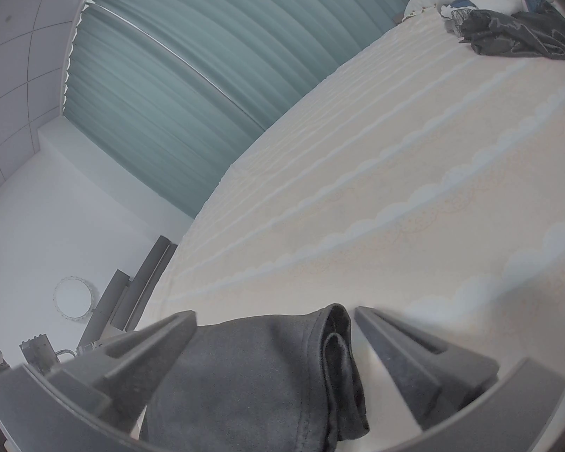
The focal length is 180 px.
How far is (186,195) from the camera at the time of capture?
6.864ft

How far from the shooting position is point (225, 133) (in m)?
1.49

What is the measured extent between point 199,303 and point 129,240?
2272 millimetres

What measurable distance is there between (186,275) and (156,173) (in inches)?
82.15

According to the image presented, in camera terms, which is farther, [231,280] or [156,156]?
[156,156]

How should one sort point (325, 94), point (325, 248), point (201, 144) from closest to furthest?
point (325, 248) → point (325, 94) → point (201, 144)

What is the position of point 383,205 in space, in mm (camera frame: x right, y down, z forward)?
(82, -16, 137)

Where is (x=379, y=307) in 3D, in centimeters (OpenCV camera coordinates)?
(5.8, 4.8, 9.6)

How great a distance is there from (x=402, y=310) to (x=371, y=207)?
0.285 feet

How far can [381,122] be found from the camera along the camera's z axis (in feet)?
0.67

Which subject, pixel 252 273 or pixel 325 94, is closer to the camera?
pixel 252 273

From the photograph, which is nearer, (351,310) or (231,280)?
(351,310)

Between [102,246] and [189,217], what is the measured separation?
3.884ft

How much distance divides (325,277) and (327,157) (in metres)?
0.19

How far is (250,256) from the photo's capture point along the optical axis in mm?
247

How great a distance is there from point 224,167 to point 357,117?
171.9 cm

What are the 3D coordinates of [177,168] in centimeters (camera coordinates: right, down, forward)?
(-118.4, -65.5, 180.9)

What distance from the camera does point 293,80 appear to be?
112.8 centimetres

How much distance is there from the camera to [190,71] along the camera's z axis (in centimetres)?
107.6

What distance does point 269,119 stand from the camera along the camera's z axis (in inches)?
54.41

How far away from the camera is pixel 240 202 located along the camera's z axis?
448 millimetres

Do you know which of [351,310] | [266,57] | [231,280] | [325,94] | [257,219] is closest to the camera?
[351,310]

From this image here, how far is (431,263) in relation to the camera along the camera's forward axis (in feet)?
0.28
